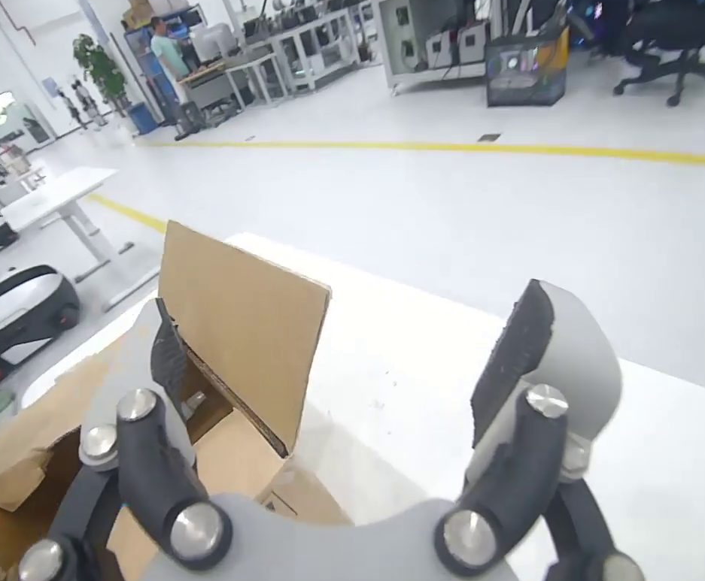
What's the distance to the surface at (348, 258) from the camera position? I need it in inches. 70.1 inches
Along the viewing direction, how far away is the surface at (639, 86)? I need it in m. 2.268 meters
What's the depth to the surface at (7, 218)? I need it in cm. 185.7 centimeters
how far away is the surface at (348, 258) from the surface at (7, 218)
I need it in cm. 191.6 centimeters
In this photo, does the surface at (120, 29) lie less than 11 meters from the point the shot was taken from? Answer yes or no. yes
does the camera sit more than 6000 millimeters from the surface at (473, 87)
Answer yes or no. no
